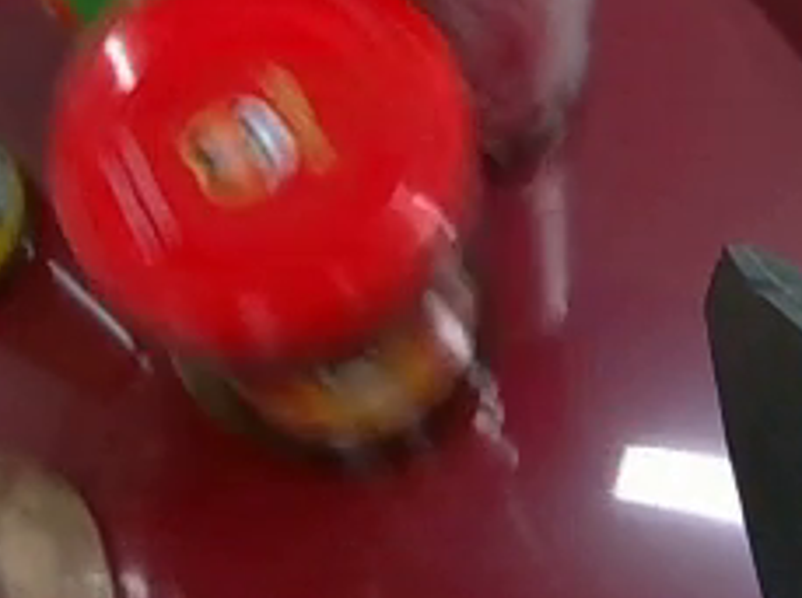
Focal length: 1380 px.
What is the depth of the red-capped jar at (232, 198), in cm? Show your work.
Actual span: about 6.4 cm
Edge pixels: (53, 195), (473, 203)
Span in the image = sqrt((473 - 53)^2 + (203 - 195)^2) = 420 px
Depth = focal length * actual span / span in the image = 1380 * 6.4 / 420 = 21.0 cm
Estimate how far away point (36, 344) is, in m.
0.345
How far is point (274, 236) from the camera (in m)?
0.202
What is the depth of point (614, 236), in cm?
34.0
